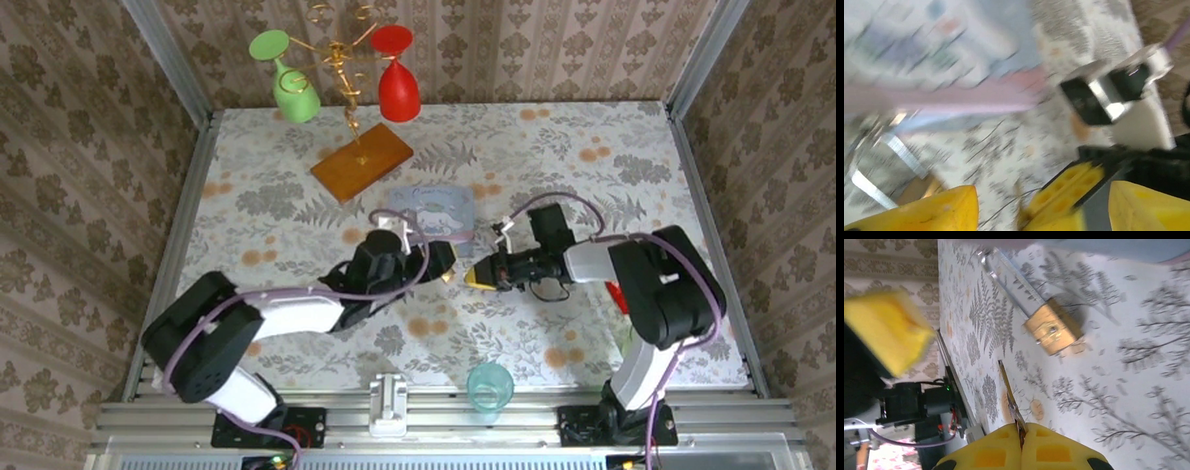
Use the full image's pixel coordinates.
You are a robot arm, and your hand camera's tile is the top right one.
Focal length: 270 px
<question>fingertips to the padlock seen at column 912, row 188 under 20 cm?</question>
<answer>Yes</answer>
